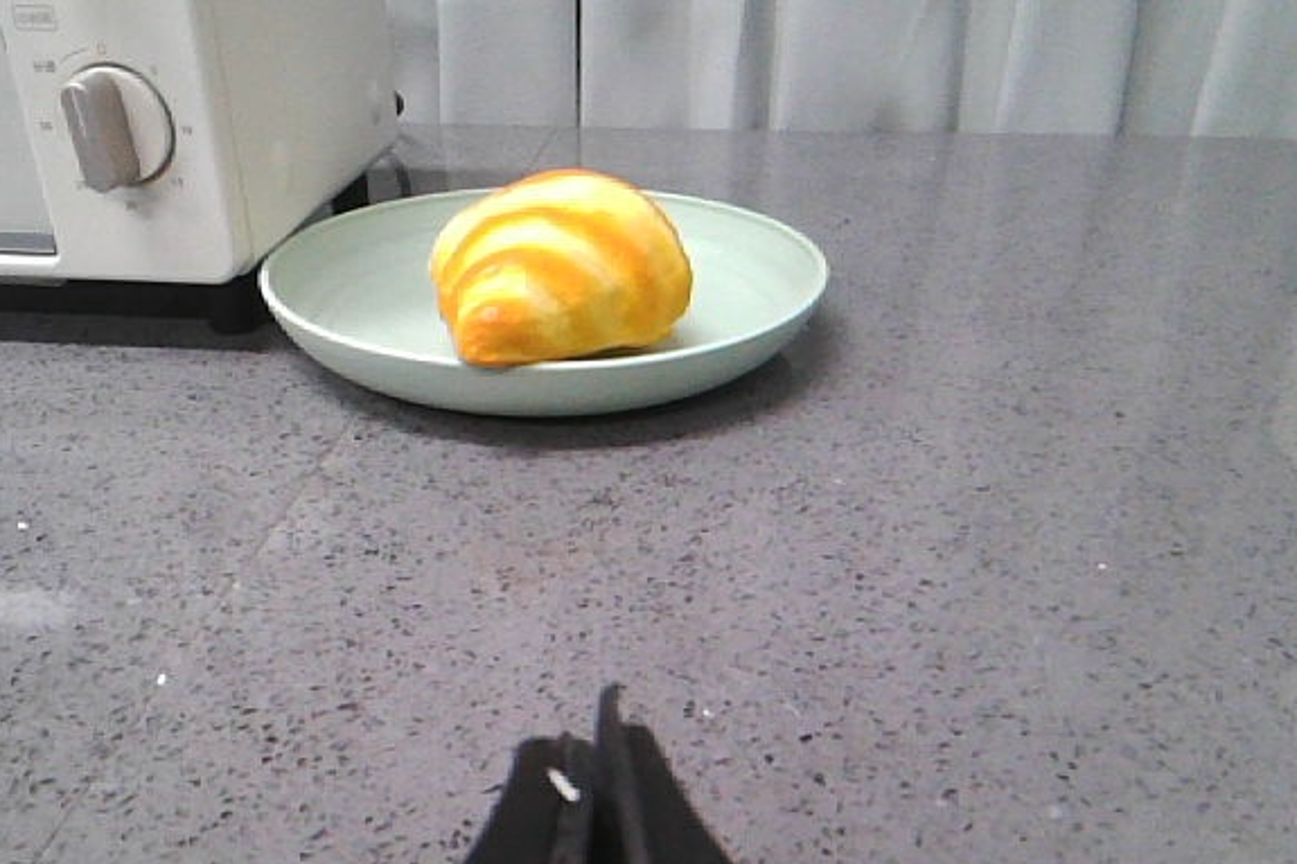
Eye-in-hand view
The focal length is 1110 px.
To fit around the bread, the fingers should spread 77 mm.
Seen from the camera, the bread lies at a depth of 311 mm.
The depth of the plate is 415 mm.
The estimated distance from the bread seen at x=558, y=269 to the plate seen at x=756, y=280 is 128 mm.
